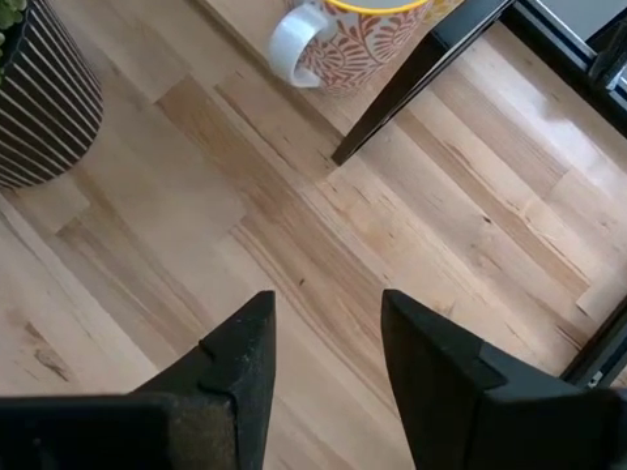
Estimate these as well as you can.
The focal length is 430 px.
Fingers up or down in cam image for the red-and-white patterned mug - up
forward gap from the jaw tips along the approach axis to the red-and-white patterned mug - 5.6 inches
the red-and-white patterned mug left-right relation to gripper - right
